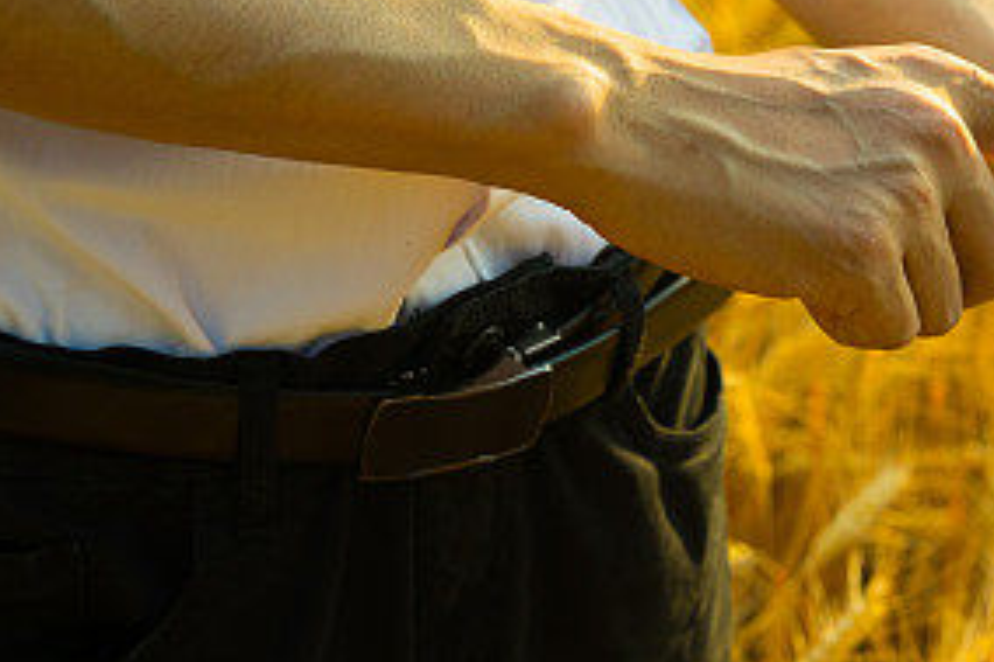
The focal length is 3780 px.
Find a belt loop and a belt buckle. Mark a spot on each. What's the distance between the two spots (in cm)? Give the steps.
Belt loop: at (257, 443), depth ≈ 128.1 cm
Belt buckle: at (449, 418), depth ≈ 130.6 cm
Difference across the image ≈ 6.2 cm
Depth difference = 130.6 − 128.1 = 2.5 cm
Total distance = √(difference across the image² + depth difference²) = √(6.2² + 2.5²) = 6.7 cm
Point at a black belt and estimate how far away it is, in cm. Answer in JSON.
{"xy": [218, 411], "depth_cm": 127.7}
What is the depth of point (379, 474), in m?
1.305
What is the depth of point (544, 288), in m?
1.359
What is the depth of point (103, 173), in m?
1.253
